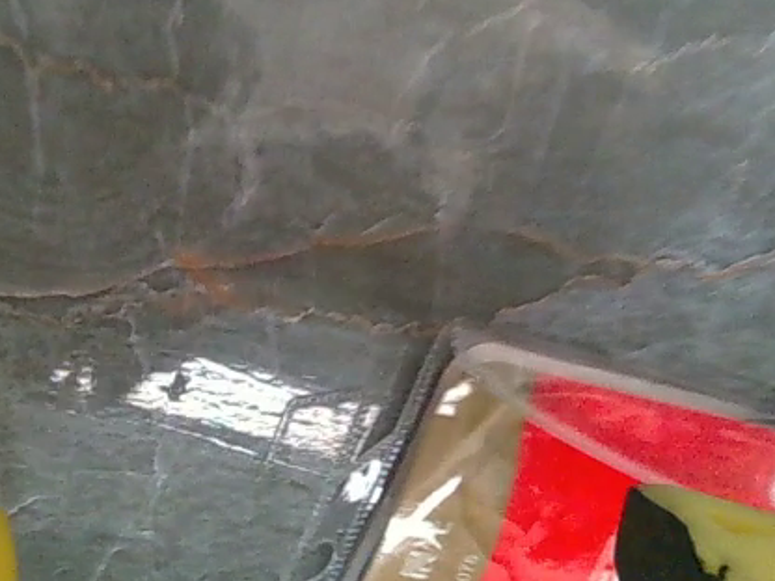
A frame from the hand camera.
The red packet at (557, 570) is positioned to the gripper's right.
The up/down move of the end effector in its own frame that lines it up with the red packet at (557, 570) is 0.032 meters down.
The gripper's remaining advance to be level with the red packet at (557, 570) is 0.021 meters.
